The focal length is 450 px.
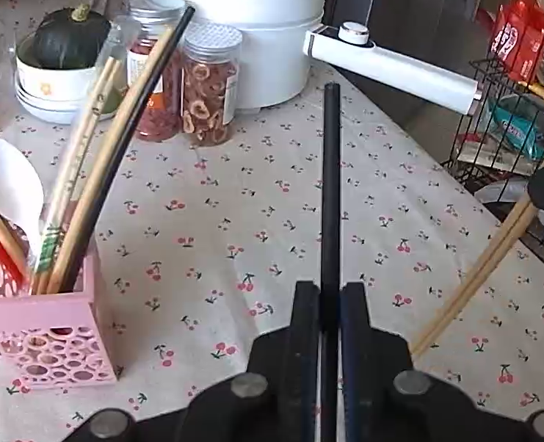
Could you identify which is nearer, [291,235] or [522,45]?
[291,235]

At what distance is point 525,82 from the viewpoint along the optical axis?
488mm

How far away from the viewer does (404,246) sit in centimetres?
40.5

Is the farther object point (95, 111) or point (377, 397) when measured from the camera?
point (95, 111)

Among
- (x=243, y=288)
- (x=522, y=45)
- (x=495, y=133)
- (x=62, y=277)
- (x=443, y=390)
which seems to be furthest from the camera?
(x=495, y=133)

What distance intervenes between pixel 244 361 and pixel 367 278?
0.431 feet

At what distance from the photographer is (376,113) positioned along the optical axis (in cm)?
57.9

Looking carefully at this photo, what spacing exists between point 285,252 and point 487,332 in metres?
0.184

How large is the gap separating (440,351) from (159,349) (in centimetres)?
20.8

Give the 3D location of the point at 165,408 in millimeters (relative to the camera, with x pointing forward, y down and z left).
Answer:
(270, 121, 71)

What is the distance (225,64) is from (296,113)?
0.157 m

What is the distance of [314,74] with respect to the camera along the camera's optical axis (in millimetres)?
635

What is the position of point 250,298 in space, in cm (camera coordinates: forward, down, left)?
(34.5, 6.0, 1.7)

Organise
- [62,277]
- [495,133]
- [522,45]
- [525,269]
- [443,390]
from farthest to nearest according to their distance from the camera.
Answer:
1. [495,133]
2. [522,45]
3. [525,269]
4. [62,277]
5. [443,390]

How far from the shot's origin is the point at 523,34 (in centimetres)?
46.2

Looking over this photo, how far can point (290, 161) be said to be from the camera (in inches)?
18.94

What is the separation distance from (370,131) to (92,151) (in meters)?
0.330

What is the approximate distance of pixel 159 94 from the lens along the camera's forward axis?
0.438m

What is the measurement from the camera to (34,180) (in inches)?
9.27

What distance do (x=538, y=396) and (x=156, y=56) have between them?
343 millimetres

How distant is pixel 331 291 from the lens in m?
0.121

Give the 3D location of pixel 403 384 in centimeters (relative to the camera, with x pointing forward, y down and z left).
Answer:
(7.3, 2.9, -2.2)

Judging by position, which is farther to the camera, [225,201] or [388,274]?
[225,201]
